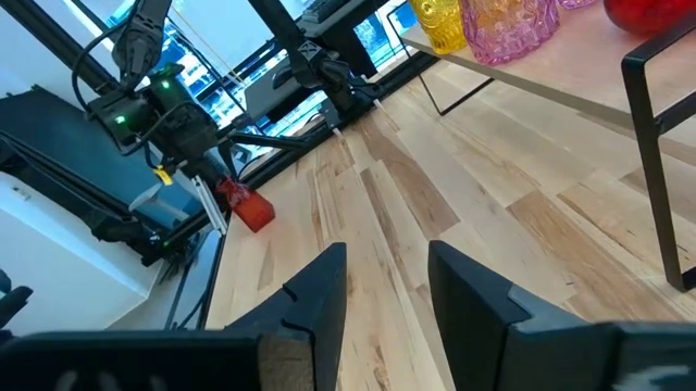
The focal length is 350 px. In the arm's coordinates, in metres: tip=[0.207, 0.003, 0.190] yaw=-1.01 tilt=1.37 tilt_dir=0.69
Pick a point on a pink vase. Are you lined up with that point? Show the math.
Pink vase: at (508, 25)
Where the gripper would land, going straight down: below the picture
Gap right in the picture ≈ 0.107 m
Gap up in the picture ≈ 0.213 m
Picture right, in the arm's axes = (cos(yaw), sin(yaw)) = (cos(-1.01), sin(-1.01)) = (0.532, -0.847)
Picture up, in the arm's axes = (-sin(yaw), cos(yaw)) = (0.847, 0.532)
Move = gap right × picture right + gap up × picture up = 0.107 × (0.532, -0.847) + 0.213 × (0.847, 0.532) = (0.237, 0.023) m
Target = tip + move = (0.207, 0.003) + (0.237, 0.023) = (0.444, 0.026) m
Distance to move = √(0.237² + 0.023²) = 0.238 m
Lined up (within 0.02 m)? 0.238 ≥ 0.02, so no
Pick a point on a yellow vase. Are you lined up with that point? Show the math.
Yellow vase: at (438, 15)
Where the gripper would land, going straight down: below the picture
Gap right in the picture ≈ 0.075 m
Gap up in the picture ≈ 0.302 m
Picture right, in the arm's axes = (cos(yaw), sin(yaw)) = (cos(-1.01), sin(-1.01)) = (0.532, -0.847)
Picture up, in the arm's axes = (-sin(yaw), cos(yaw)) = (0.847, 0.532)
Move = gap right × picture right + gap up × picture up = 0.075 × (0.532, -0.847) + 0.302 × (0.847, 0.532) = (0.296, 0.097) m
Target = tip + move = (0.207, 0.003) + (0.296, 0.097) = (0.503, 0.100) m
Distance to move = √(0.296² + 0.097²) = 0.311 m
Lined up (within 0.02 m)? 0.311 ≥ 0.02, so no
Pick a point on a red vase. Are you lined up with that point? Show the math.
Red vase: at (644, 16)
Where the gripper would land, going straight down: below the picture
Gap right in the picture ≈ 0.153 m
Gap up in the picture ≈ 0.139 m
Picture right, in the arm's axes = (cos(yaw), sin(yaw)) = (cos(-1.01), sin(-1.01)) = (0.532, -0.847)
Picture up, in the arm's axes = (-sin(yaw), cos(yaw)) = (0.847, 0.532)
Move = gap right × picture right + gap up × picture up = 0.153 × (0.532, -0.847) + 0.139 × (0.847, 0.532) = (0.199, -0.056) m
Target = tip + move = (0.207, 0.003) + (0.199, -0.056) = (0.406, -0.053) m
Distance to move = √(0.199² + (-0.056)²) = 0.207 m
Lined up (within 0.02 m)? 0.207 ≥ 0.02, so no
